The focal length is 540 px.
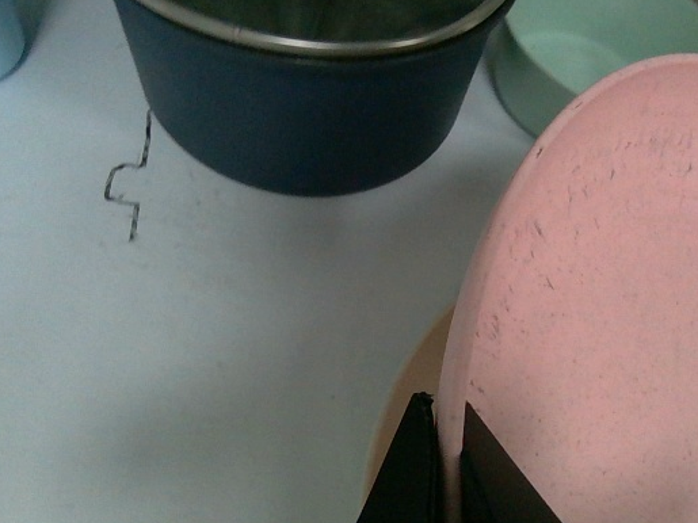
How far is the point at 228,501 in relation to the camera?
0.587 ft

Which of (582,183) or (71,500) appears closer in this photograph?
(582,183)

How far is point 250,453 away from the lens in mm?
187

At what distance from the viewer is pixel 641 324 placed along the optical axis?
0.14 m

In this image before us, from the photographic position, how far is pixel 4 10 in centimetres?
24.5

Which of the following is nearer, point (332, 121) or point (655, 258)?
point (655, 258)

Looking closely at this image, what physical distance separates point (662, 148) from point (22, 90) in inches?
10.63

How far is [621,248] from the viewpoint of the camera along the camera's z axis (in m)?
0.14

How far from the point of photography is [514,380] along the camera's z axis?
119 mm

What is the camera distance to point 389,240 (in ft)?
0.79

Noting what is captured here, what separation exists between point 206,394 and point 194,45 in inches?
4.69

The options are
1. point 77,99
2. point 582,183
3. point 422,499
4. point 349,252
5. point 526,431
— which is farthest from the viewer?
point 77,99

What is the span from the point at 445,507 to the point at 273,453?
0.12 metres

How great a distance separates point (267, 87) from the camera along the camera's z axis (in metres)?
0.18

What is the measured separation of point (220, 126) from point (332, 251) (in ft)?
0.22

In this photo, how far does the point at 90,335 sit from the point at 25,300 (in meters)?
0.03

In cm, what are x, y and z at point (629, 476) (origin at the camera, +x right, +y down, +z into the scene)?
(6.8, 5.2, 12.5)

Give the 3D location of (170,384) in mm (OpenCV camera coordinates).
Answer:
(-65, 45, 198)

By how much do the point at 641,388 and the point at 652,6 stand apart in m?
0.25

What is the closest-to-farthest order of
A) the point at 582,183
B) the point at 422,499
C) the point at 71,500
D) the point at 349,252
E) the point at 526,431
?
the point at 422,499 → the point at 526,431 → the point at 582,183 → the point at 71,500 → the point at 349,252

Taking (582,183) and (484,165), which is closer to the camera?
(582,183)

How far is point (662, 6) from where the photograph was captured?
11.44 inches

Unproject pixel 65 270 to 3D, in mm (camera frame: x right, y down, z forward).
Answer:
(-111, 4, 218)
